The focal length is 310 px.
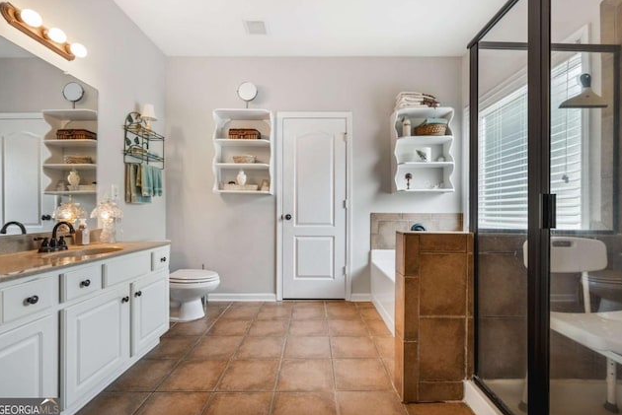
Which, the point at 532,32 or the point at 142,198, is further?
the point at 142,198

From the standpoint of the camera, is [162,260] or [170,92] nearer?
[162,260]

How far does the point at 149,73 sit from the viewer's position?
3073 mm

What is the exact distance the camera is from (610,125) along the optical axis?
0.93 metres

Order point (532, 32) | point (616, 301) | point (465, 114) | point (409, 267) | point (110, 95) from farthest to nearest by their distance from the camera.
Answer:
point (465, 114) → point (110, 95) → point (409, 267) → point (532, 32) → point (616, 301)

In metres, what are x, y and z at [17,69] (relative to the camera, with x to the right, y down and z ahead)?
(-1.62, -0.76, 1.70)

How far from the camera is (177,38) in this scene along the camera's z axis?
306 centimetres

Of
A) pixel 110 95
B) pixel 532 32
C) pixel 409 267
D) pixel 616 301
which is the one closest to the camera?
pixel 616 301

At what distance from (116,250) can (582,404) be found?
2389 millimetres

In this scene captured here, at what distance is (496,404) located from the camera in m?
1.39

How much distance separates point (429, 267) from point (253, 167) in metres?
2.18

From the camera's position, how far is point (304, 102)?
11.1 feet

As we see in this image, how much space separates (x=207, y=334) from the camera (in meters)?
2.50

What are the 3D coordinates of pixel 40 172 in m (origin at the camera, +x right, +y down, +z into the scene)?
(-1.58, -0.20, 1.81)

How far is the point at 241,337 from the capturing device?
2.44 m

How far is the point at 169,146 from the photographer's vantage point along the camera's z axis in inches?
132

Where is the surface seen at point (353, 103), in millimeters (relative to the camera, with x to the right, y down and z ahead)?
(477, -1146, 3382)

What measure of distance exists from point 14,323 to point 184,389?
93 cm

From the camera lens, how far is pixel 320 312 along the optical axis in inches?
118

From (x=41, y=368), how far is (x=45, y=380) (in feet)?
0.21

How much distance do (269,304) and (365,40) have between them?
114 inches

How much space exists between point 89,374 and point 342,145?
2786 millimetres

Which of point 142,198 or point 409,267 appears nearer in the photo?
point 409,267
